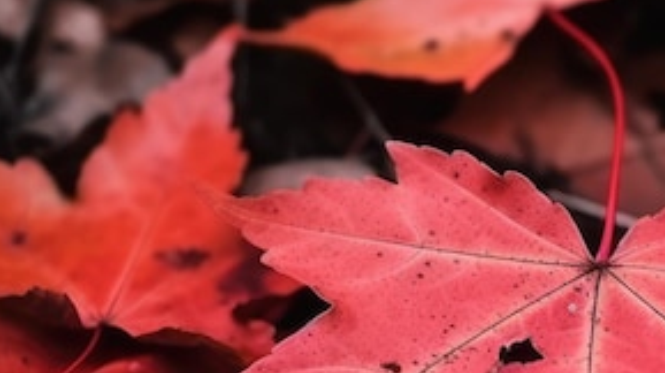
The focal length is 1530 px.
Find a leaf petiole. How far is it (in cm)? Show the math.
Location: (617, 127)
Edges: (562, 12), (608, 259)
Apparent span = √((608 − 562)² + (259 − 12)²) = 251 px
Actual span ≈ 2.9 cm
Depth = focal length × actual span / apparent span = 1530 × 2.9 / 251 = 17.7 cm
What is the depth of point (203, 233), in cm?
19.8
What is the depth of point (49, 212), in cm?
19.9
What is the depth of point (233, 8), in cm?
23.9
